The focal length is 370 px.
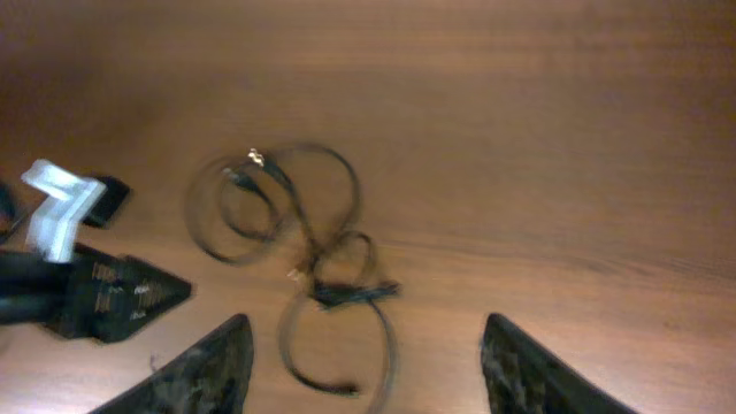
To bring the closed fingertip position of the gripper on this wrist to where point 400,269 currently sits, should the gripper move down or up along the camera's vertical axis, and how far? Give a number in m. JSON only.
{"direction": "down", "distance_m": 0.047}

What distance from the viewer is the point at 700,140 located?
1.604 ft

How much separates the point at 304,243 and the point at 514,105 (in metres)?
0.35

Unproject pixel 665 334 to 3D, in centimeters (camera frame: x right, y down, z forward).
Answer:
(35.6, 15.3, 43.8)

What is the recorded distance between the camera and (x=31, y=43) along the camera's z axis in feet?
1.99

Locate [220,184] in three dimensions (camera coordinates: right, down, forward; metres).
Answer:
(-0.203, -0.029, 0.524)

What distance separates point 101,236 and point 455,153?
50.6cm

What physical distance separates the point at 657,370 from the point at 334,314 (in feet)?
1.26

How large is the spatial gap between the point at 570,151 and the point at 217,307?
0.51 meters

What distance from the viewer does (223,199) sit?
0.52 meters

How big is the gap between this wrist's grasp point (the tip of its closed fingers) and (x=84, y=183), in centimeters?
32.2

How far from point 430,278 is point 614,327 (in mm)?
225

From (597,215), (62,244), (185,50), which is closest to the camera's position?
(62,244)

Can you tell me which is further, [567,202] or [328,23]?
[328,23]

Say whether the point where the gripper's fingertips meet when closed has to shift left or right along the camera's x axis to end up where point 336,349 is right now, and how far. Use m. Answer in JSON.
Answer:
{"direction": "left", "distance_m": 0.035}

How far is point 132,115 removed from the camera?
561 millimetres

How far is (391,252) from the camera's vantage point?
1.588 feet

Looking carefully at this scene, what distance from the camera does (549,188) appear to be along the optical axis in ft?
1.60

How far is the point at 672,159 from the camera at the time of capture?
486 mm

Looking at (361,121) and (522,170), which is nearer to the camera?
(522,170)

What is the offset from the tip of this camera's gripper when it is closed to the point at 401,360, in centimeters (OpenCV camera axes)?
(4.5, 15.4, 35.8)

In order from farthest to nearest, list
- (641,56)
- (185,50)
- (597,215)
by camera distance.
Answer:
(185,50) → (641,56) → (597,215)

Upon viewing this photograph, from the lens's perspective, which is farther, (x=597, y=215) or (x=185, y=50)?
(x=185, y=50)

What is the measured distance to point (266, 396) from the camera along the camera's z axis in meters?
0.45

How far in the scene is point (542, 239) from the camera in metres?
0.47

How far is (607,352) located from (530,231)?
0.16m

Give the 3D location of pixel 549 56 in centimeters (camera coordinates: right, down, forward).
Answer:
(26.5, -21.4, 53.4)
